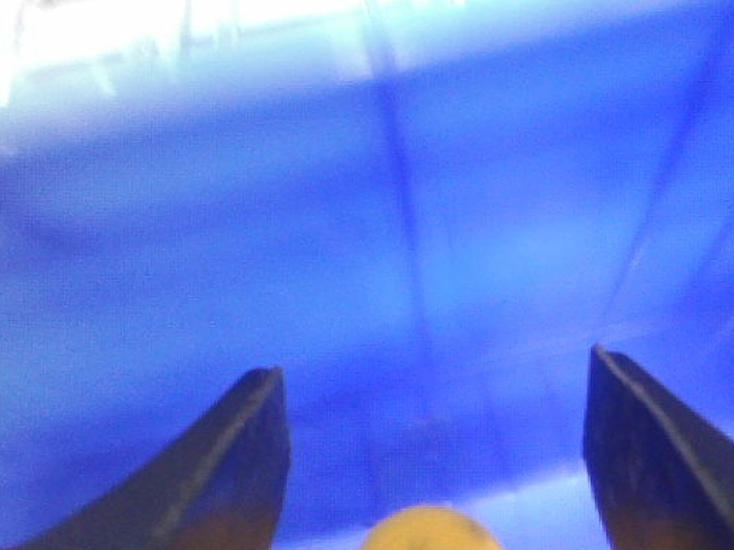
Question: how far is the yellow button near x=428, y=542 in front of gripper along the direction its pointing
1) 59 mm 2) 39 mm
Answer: 2

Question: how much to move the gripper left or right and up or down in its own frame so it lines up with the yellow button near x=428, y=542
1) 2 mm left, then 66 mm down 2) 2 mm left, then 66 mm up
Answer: 1

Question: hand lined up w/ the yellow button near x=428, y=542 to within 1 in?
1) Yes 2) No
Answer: 2

